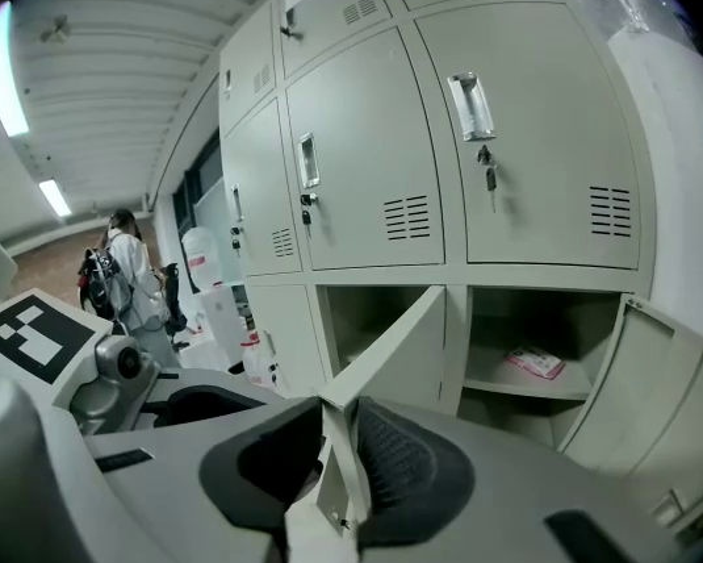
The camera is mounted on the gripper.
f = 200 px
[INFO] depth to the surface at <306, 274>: 45.5 cm
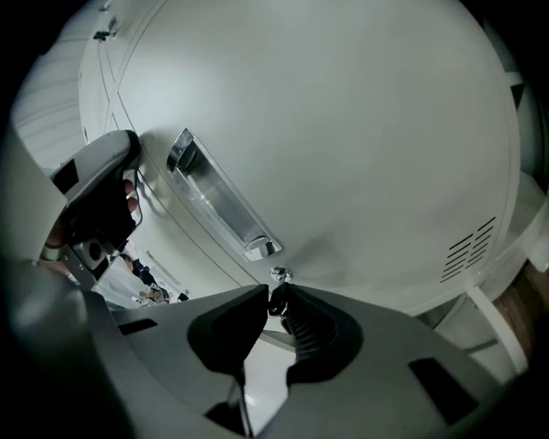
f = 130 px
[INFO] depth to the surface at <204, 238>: 12.8 cm
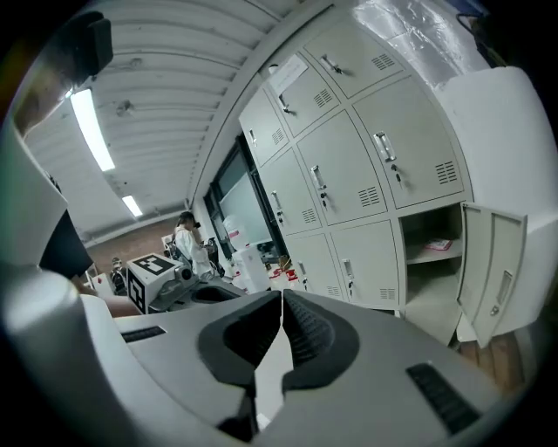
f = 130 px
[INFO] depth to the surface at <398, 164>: 36.5 cm
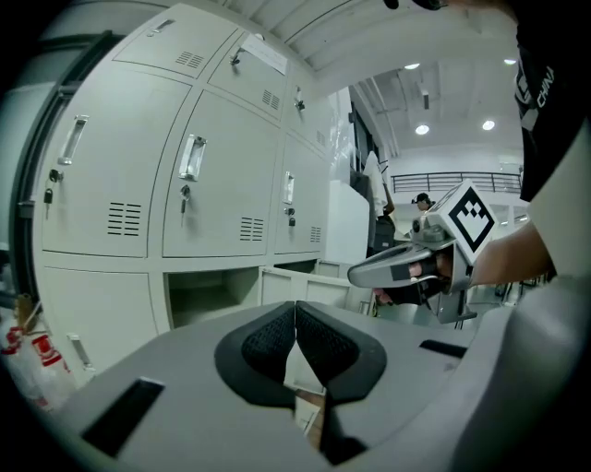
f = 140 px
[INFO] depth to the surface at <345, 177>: 101.0 cm
